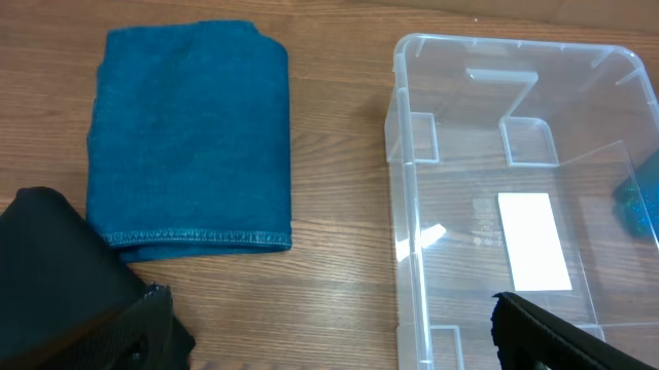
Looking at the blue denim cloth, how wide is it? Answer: 224 millimetres
